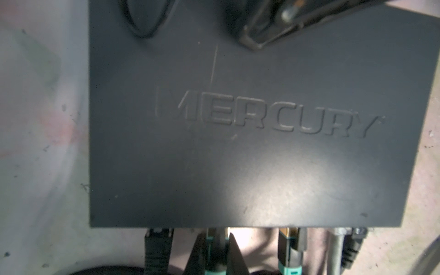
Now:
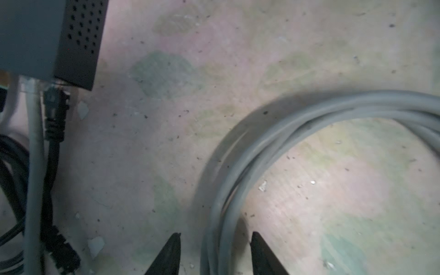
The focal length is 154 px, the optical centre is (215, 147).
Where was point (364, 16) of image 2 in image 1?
out of view
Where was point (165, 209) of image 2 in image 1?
out of view
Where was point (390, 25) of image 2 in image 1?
out of view
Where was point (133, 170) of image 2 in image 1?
out of view
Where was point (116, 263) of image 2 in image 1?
out of view
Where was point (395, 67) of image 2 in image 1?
out of view
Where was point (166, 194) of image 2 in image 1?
out of view
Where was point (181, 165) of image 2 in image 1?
out of view
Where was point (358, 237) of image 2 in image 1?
out of view
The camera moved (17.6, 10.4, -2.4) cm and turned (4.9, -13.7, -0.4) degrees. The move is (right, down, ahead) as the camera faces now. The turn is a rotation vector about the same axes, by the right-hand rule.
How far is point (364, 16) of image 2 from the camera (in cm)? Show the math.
Match in image 1: out of view, so can't triangulate
Depth by eye ≈ 9.4 cm
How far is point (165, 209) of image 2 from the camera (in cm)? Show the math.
Match in image 1: out of view, so can't triangulate
Depth by eye ≈ 10.8 cm
